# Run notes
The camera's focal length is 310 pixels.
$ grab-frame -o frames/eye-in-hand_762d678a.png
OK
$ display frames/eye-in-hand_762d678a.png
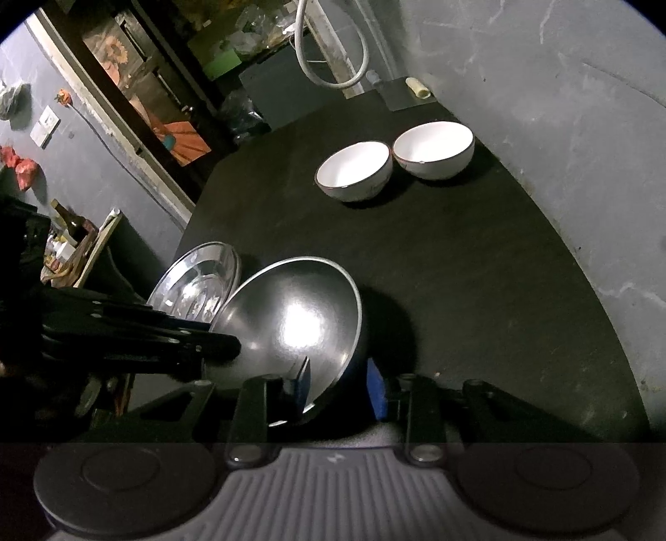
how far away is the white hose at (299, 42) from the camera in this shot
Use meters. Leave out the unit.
0.538

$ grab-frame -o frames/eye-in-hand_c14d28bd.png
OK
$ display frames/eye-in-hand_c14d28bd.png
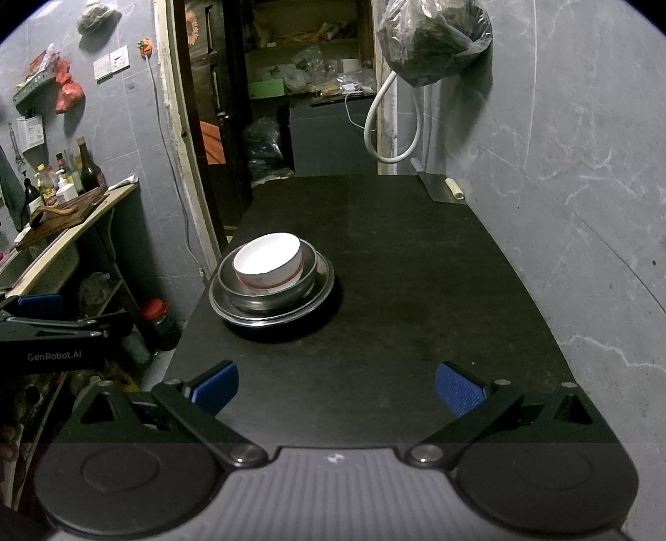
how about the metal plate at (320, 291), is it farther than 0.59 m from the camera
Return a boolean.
false

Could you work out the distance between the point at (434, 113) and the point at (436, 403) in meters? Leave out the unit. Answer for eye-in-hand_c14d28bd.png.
0.799

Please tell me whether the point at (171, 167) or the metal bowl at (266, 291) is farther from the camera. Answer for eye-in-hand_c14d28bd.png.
point at (171, 167)

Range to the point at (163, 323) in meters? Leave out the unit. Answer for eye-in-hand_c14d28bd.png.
1.232

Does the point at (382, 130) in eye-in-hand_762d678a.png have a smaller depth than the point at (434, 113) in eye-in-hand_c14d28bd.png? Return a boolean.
true

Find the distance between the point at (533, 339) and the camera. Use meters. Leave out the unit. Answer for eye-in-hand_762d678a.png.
0.160

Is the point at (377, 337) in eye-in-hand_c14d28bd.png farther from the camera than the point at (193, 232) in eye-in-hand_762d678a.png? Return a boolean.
false

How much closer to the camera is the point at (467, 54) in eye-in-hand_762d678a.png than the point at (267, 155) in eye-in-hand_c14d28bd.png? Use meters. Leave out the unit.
1.538

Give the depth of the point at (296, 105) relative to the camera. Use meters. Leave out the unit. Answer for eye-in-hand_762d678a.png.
1.078

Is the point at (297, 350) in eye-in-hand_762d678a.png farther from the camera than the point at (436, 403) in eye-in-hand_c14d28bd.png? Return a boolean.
false

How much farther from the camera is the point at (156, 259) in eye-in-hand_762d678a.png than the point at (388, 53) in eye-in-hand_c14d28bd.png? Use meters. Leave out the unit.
0.650

